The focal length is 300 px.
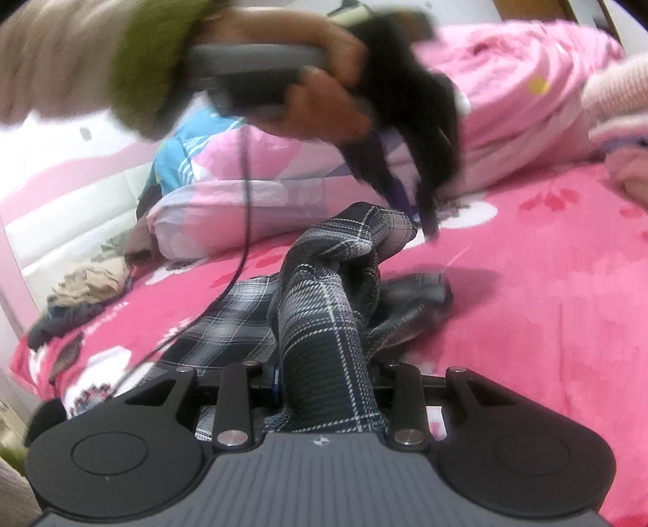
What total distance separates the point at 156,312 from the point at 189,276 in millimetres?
163

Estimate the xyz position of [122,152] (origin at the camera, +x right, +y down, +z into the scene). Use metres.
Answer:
(-0.982, -0.621, 1.138)

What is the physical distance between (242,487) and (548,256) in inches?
12.06

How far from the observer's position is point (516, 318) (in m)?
0.18

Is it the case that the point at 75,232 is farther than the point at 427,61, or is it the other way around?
the point at 75,232

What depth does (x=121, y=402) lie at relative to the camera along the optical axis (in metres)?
0.06

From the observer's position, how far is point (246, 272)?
0.49 metres

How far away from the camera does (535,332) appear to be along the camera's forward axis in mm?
157

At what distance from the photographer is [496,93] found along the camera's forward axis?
37.7cm

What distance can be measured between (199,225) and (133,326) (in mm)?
281

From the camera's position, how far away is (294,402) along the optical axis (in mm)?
84

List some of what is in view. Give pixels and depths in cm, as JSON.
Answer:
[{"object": "pink flowered bedsheet", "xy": [547, 315], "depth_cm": 16.4}]

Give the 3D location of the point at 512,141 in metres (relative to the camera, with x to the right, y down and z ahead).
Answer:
(0.337, -0.246, 0.417)

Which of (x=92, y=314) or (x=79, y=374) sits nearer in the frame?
(x=79, y=374)

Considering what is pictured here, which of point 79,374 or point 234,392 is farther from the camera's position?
point 79,374

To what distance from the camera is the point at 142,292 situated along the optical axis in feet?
2.04

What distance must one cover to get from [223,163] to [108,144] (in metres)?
1.07

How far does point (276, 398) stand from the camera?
8.8cm
